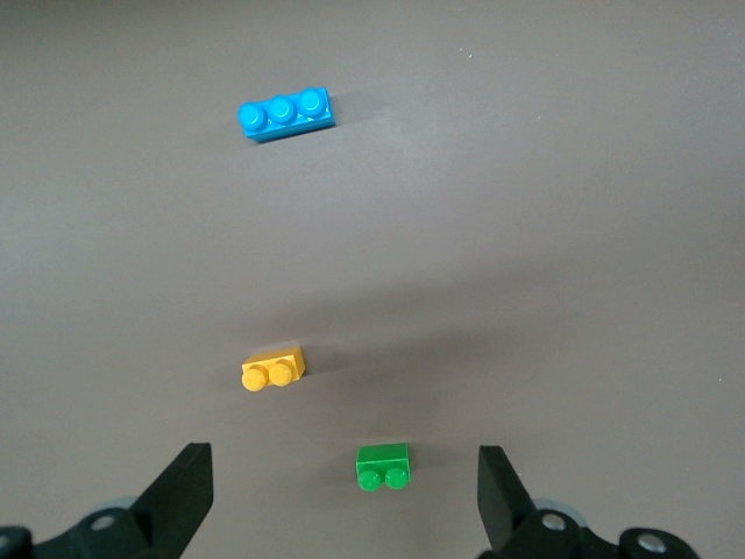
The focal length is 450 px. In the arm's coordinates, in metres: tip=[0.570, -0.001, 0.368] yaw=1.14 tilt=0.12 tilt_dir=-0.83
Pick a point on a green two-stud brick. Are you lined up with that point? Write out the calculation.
Green two-stud brick: pixel (381, 462)
Going straight down, the gripper lands at: (381, 275)
Error right in the picture ≈ -0.003 m
Error up in the picture ≈ -0.219 m
Picture right, in the arm's axes = (cos(yaw), sin(yaw)) = (cos(1.14), sin(1.14)) = (0.418, 0.909)
Picture up, in the arm's axes = (-sin(yaw), cos(yaw)) = (-0.909, 0.418)
Move = error right × picture right + error up × picture up = -0.003 × (0.418, 0.909) + (-0.219) × (-0.909, 0.418) = (0.198, -0.094) m
Goal = tip + move = (0.570, -0.001) + (0.198, -0.094) = (0.768, -0.095) m
Length of the move = √(0.198² + (-0.094)²) = 0.219 m
Lined up (within 0.02 m)? 0.219 ≥ 0.02, so no
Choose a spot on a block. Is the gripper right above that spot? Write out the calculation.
Block: pixel (296, 113)
Going straight down, the gripper lands at: (381, 275)
Error right in the picture ≈ -0.085 m
Error up in the picture ≈ 0.177 m
Picture right, in the arm's axes = (cos(yaw), sin(yaw)) = (cos(1.14), sin(1.14)) = (0.418, 0.909)
Picture up, in the arm's axes = (-sin(yaw), cos(yaw)) = (-0.909, 0.418)
Move = error right × picture right + error up × picture up = -0.085 × (0.418, 0.909) + 0.177 × (-0.909, 0.418) = (-0.196, -0.003) m
Goal = tip + move = (0.570, -0.001) + (-0.196, -0.003) = (0.374, -0.004) m
Length of the move = √((-0.196)² + (-0.003)²) = 0.196 m
Lined up (within 0.02 m)? 0.196 ≥ 0.02, so no
